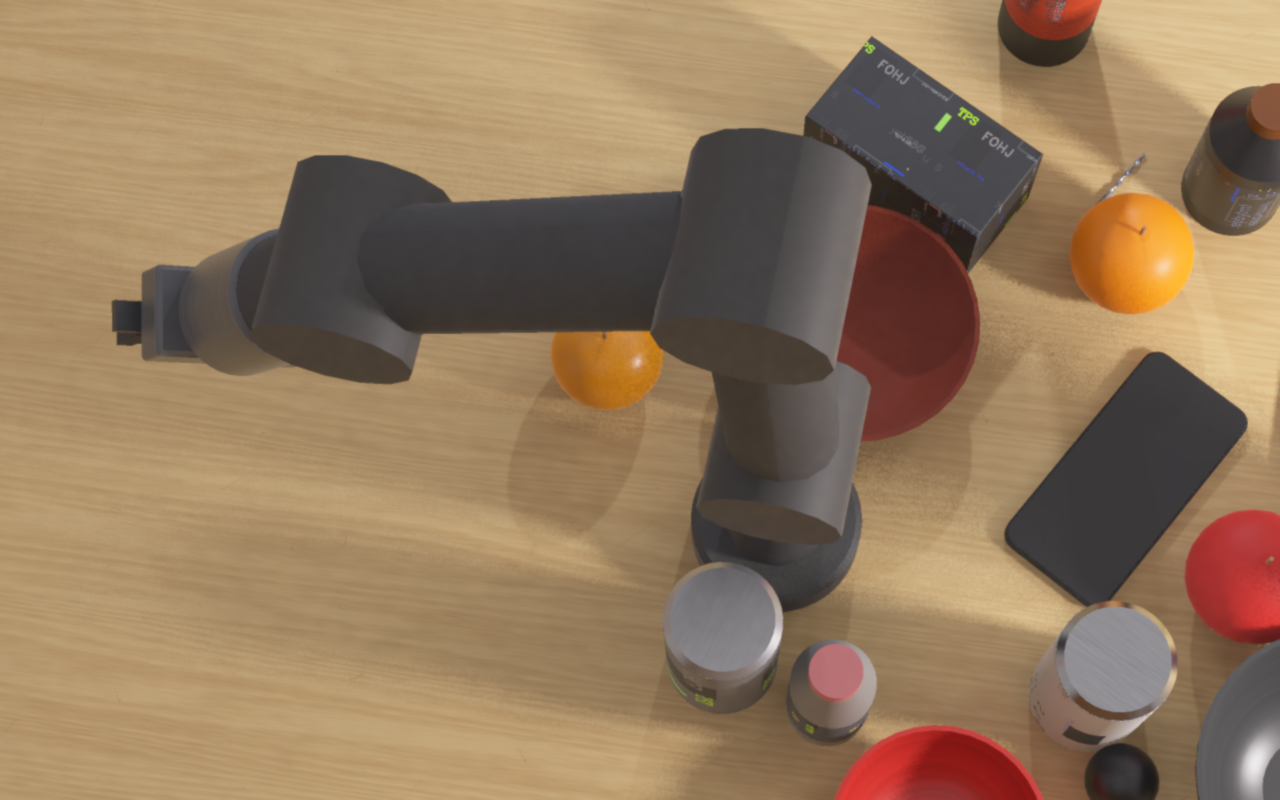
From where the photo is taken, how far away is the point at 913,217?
4.788 feet

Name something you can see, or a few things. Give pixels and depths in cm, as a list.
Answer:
- phone (1125, 479): 143.6 cm

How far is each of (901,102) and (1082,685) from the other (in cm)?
37.9

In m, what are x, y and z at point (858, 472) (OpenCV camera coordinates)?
(0.133, 0.044, 1.451)

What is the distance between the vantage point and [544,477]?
4.775ft

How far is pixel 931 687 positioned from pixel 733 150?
53.2cm

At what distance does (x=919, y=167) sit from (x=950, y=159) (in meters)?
0.02

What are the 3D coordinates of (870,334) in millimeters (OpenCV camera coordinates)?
(143, -41, 1472)

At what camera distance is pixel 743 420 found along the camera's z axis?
1.13 m

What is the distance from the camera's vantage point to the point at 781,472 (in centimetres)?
119.9

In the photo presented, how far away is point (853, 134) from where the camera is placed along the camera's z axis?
1.44 meters

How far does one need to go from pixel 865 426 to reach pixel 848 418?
0.20m

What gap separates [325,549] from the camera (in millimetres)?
1446

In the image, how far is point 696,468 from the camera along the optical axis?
1454 mm

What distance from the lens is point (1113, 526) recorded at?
4.684ft

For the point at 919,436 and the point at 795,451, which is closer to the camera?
the point at 795,451

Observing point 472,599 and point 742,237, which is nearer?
point 742,237

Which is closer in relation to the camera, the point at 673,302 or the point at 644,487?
the point at 673,302
